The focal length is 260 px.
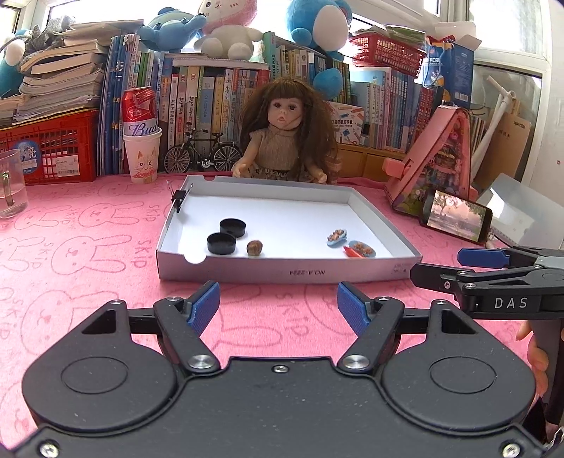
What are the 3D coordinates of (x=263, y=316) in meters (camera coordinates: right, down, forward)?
(-0.015, 0.085, 0.224)

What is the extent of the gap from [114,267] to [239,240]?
15.7 centimetres

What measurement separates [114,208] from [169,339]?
14.57 inches

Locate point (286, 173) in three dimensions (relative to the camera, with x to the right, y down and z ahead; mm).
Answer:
(12, -95, 513)

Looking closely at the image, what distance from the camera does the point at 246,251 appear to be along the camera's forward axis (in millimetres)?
311

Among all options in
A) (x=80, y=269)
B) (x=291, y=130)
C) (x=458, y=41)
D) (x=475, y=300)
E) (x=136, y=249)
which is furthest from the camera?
(x=458, y=41)

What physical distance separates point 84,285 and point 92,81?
0.395m

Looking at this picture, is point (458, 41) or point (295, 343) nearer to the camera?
point (295, 343)

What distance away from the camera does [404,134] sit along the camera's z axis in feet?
2.271

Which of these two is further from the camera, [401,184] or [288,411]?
[401,184]

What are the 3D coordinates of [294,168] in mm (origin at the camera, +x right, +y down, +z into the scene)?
(27, -103, 507)

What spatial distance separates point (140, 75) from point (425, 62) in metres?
0.832

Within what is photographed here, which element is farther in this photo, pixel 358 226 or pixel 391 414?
pixel 358 226

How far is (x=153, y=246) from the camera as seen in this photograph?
0.942ft

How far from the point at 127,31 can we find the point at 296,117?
0.417 m

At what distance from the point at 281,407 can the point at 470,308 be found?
0.123 meters

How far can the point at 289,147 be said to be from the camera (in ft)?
1.617

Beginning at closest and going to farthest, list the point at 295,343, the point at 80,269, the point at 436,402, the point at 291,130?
the point at 436,402 → the point at 295,343 → the point at 80,269 → the point at 291,130

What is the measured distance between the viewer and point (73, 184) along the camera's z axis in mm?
417

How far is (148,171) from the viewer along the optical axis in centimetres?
45.0

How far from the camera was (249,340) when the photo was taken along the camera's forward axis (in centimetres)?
19.8

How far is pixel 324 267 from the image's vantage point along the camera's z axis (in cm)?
26.4

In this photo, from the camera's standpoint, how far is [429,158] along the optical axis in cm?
44.2
